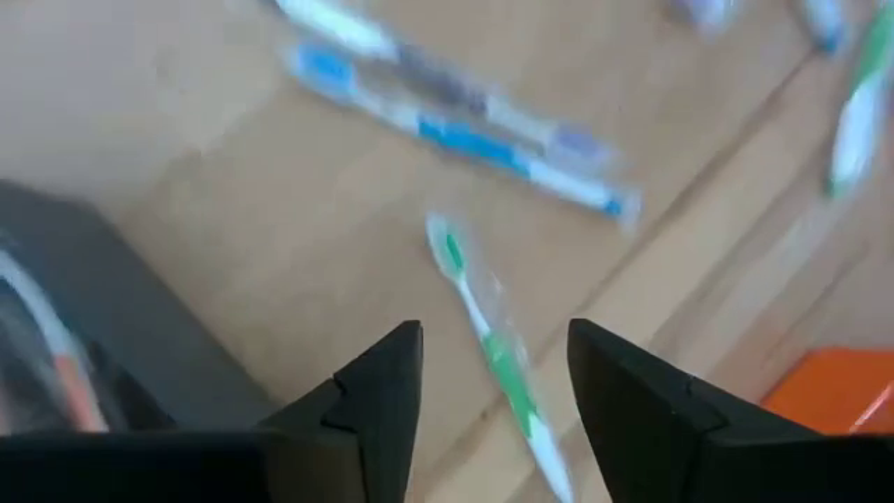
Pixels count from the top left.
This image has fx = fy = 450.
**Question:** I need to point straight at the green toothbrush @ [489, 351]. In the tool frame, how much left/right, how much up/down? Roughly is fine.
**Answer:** 1 centimetre right and 7 centimetres down

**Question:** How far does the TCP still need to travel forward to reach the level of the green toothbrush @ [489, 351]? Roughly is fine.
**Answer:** roughly 11 centimetres

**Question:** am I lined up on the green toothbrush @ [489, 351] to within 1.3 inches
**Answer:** no

